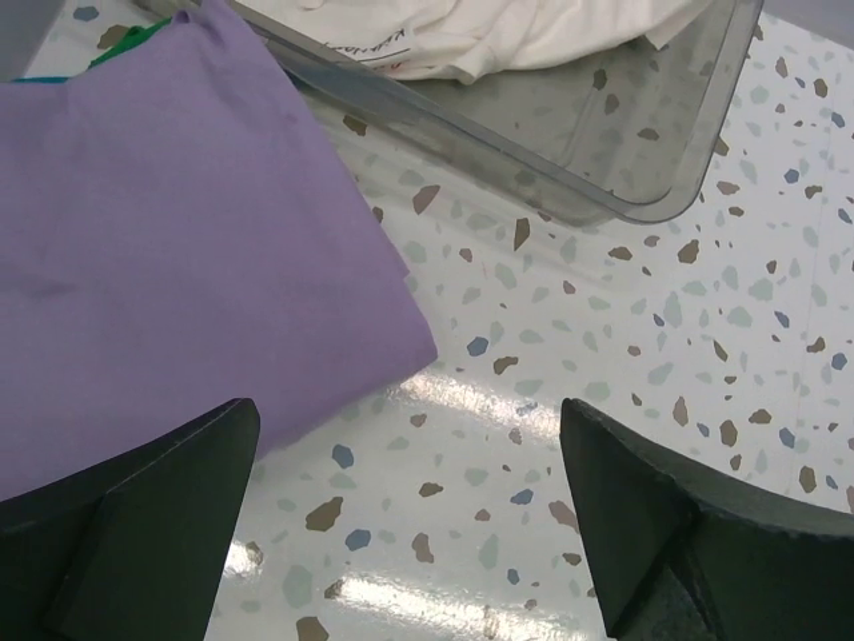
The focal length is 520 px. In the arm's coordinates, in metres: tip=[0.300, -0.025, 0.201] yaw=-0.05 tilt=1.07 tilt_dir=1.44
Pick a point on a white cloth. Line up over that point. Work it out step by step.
White cloth: at (463, 40)
Spot straight below the gripper: (372, 427)
Error right in the image: about 0.054 m
Error up in the image: about 0.265 m
Image right, in the arm's axes = (cos(yaw), sin(yaw)) = (cos(-0.05), sin(-0.05)) = (0.999, -0.050)
Image up, in the arm's axes = (-sin(yaw), cos(yaw)) = (0.050, 0.999)
Move = error right * image right + error up * image up = 0.054 * (0.999, -0.050) + 0.265 * (0.050, 0.999) = (0.067, 0.262) m
Target = tip + move = (0.300, -0.025) + (0.067, 0.262) = (0.367, 0.237) m
Distance to move = sqrt(0.067^2 + 0.262^2) = 0.270 m
Already lined up (within 0.02 m)? 0.270 >= 0.02, so no
